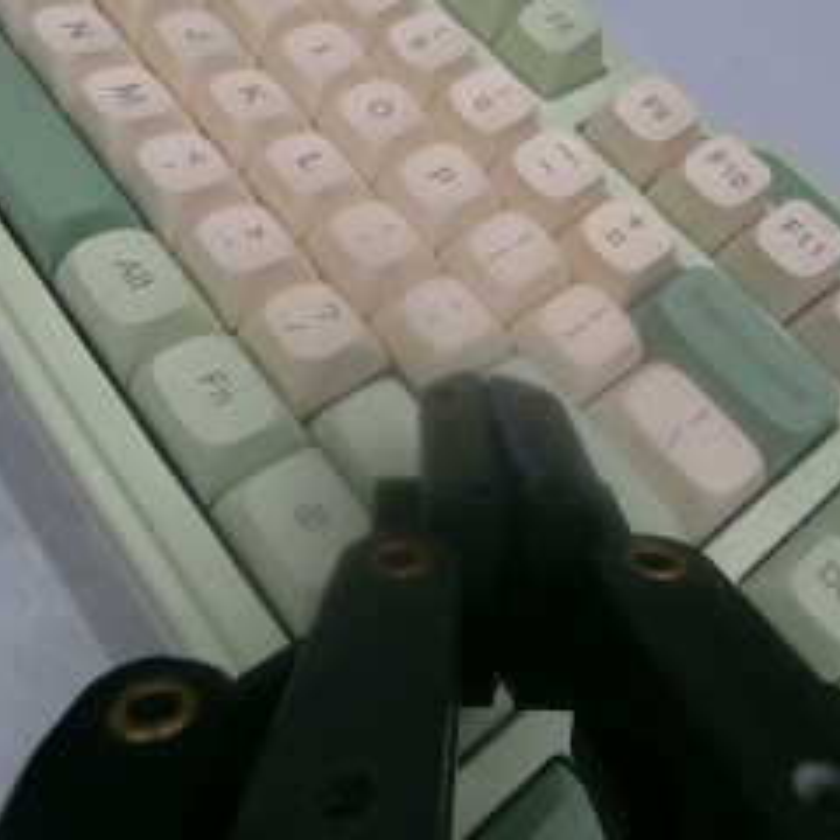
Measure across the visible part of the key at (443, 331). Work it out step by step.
Real span: about 1.7 cm
Edge pixels: (398, 362), (482, 306)
Span in pixels = sqrt((482 - 398)^2 + (362 - 306)^2) = 101 px
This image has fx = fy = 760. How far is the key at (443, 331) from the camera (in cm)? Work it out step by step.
Depth = focal length * real span / span in pixels = 760 * 1.7 / 101 = 12.8 cm
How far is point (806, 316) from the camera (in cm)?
13.6
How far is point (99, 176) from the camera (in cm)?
12.4
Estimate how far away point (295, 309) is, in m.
0.12
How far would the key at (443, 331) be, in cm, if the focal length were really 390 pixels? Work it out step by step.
Depth = focal length * real span / span in pixels = 390 * 1.7 / 101 = 6.6 cm
